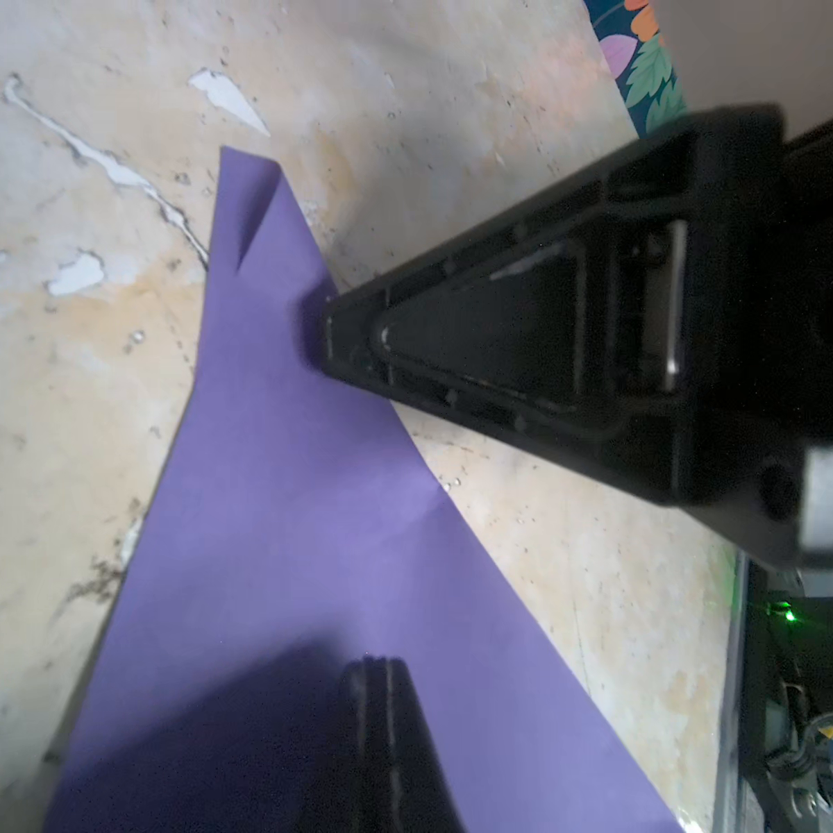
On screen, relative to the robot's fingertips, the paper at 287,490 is higher.
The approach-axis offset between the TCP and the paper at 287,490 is 0.7 inches.
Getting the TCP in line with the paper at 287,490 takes 0.8 inches to the left and 1.3 inches up.
